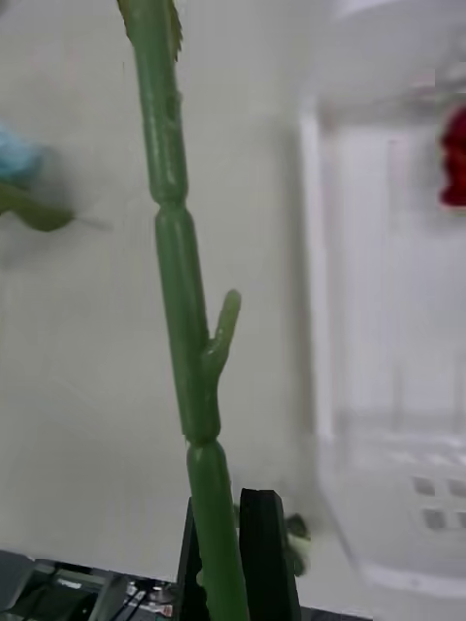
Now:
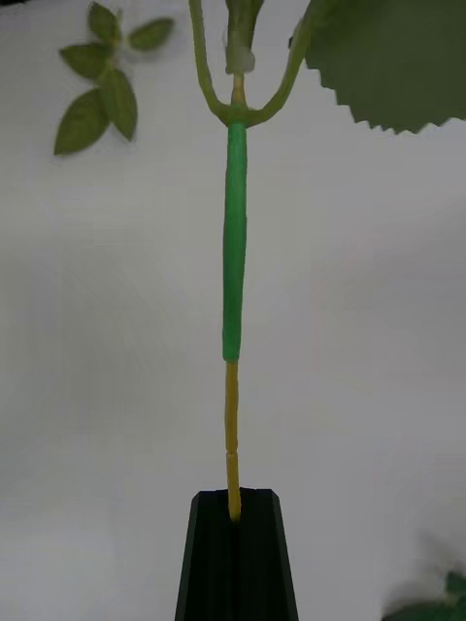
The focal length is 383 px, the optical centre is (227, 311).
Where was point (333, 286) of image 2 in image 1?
[126, 219]
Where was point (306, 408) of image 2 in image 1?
[112, 336]
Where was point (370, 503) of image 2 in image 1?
[172, 433]
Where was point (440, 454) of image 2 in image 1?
[229, 386]
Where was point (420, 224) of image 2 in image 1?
[194, 155]
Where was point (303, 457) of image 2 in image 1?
[113, 385]
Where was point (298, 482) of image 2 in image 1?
[111, 409]
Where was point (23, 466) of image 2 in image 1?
out of view
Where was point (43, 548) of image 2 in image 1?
out of view
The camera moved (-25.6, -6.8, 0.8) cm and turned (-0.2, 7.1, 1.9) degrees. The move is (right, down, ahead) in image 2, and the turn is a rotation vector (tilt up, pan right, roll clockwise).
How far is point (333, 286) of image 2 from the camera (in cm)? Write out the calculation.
Match in image 1: (126, 219)
Lens distortion: small
Without the rotation = (126, 219) rotated by (0.2, -7.1, -1.9) degrees = (70, 218)
Shift in x = 70 - 333 = -263 px
Pixels from centre = 70 - 227 = -157 px
Depth = (focal length * move right - pixels from centre * move ahead) / shift = (383 * (-25.6) - (-157) * 0.8) / (-263) = (-9804.8 - (-125.6)) / (-263) = -9679.2 / (-263) = 36.8 cm
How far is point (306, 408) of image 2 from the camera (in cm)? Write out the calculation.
Match in image 1: (112, 336)
Lens distortion: small
Without the rotation = (112, 336) rotated by (0.2, -7.1, -1.9) degrees = (59, 341)
Shift in x = 59 - 306 = -247 px
Pixels from centre = 59 - 227 = -168 px
Depth = (focal length * move right - pixels from centre * move ahead) / shift = (383 * (-25.6) - (-168) * 0.8) / (-247) = (-9804.8 - (-134.4)) / (-247) = -9670.4 / (-247) = 39.2 cm
